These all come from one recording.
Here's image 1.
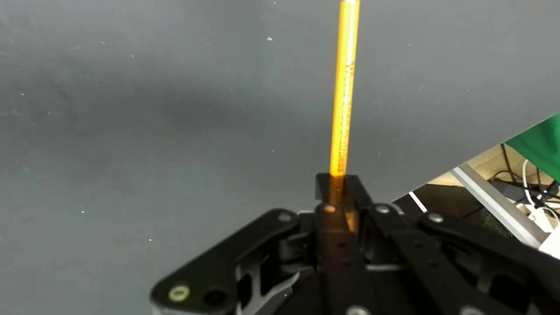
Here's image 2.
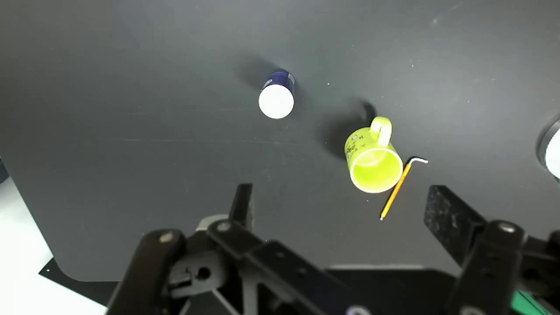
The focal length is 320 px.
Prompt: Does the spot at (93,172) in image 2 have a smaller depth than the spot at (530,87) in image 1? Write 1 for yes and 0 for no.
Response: 0

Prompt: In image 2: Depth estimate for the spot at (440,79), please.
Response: 562 mm

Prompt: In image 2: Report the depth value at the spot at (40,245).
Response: 1116 mm

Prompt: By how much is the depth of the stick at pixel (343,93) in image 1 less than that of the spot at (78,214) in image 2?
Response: 606 mm

